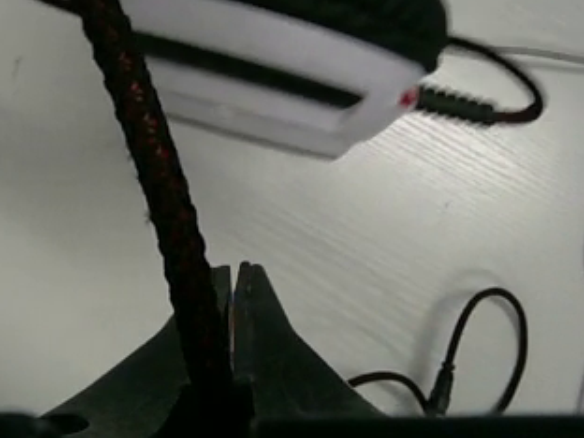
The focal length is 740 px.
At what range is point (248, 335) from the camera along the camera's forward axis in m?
0.104

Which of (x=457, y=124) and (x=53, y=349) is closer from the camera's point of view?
(x=53, y=349)

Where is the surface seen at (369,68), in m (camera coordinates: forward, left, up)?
(0.178, -0.019, 0.036)

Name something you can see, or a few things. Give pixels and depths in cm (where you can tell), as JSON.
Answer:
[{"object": "white earcups", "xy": [277, 12], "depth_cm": 16.4}, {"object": "braided black cable", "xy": [118, 88]}]

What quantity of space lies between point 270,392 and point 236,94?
108 millimetres

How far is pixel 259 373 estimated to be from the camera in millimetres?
91

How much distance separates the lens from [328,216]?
16.24 inches

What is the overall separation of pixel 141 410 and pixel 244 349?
2.3 cm

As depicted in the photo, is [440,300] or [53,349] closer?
[53,349]

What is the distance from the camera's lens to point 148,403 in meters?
0.081

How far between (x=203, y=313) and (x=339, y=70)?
94 millimetres

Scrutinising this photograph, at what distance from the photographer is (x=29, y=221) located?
0.388m

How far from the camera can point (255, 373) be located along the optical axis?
9.1 cm

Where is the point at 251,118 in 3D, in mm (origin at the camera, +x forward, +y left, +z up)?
(188, 10, 26)

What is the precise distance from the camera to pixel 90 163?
393 mm

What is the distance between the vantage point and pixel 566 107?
433mm

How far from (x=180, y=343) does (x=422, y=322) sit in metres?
0.336

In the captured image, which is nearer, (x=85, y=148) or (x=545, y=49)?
(x=85, y=148)
